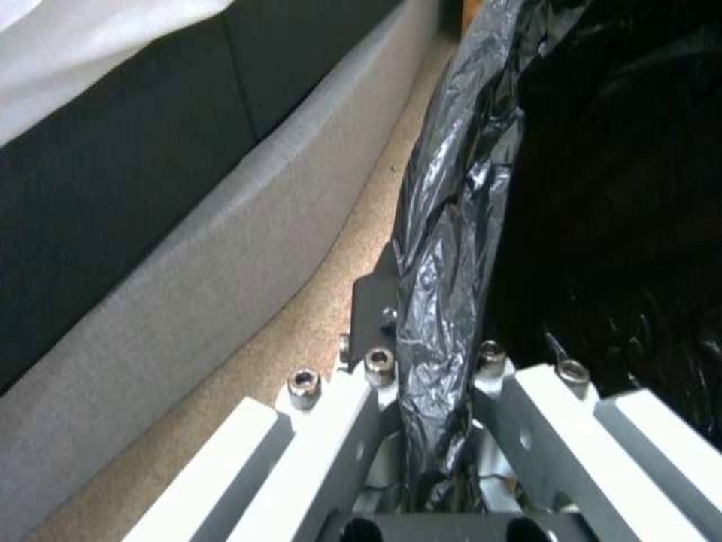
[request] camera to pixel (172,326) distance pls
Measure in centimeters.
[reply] about 41.1 cm
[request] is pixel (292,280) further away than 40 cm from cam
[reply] yes
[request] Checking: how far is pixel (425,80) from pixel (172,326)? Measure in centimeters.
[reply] about 71.0 cm
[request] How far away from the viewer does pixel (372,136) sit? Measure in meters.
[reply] about 0.651 m
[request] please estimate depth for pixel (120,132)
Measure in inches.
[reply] about 11.8 in
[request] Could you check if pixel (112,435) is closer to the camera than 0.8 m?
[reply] yes
